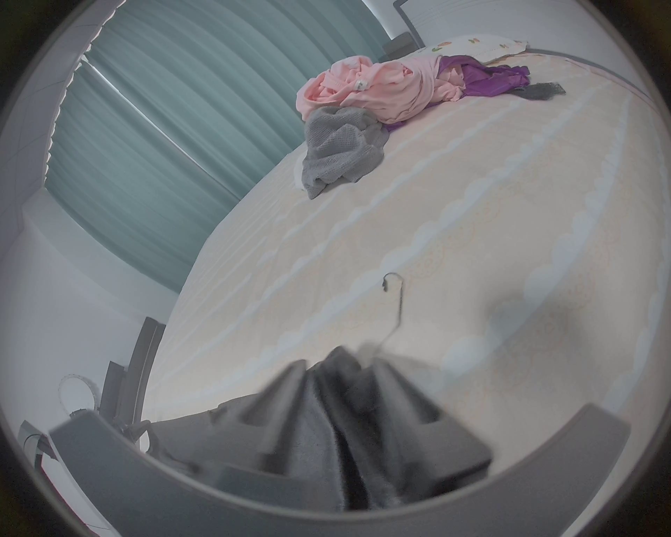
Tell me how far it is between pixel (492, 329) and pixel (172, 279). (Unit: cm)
273.0 centimetres
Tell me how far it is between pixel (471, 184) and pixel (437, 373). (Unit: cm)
14.3 centimetres
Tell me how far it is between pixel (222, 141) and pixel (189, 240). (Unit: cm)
105.5 centimetres
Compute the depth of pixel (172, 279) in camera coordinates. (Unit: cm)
178.8 centimetres
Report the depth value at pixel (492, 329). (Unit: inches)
2.8 inches
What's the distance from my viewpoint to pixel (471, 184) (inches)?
4.7 inches
